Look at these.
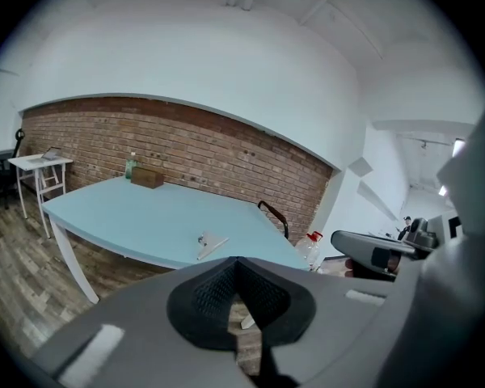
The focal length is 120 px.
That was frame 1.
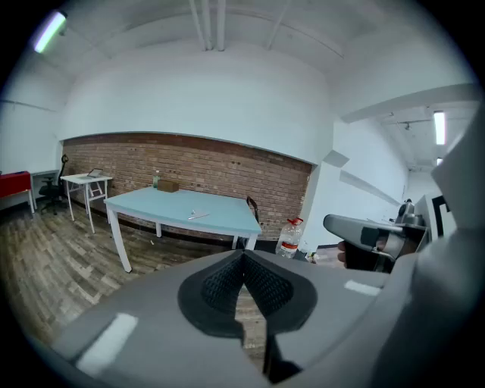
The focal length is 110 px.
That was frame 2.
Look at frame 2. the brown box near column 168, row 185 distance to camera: 107 cm
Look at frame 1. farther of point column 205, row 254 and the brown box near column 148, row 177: the brown box near column 148, row 177
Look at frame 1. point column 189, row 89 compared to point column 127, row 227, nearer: point column 127, row 227
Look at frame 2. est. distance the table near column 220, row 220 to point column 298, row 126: 141 cm
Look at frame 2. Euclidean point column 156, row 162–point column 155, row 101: 79 cm
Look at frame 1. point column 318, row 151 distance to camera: 105 cm
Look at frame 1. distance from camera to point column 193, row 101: 71 cm
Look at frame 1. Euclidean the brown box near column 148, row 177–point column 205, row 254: 66 cm
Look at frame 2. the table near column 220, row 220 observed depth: 73 cm
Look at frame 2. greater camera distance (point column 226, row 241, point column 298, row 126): point column 226, row 241
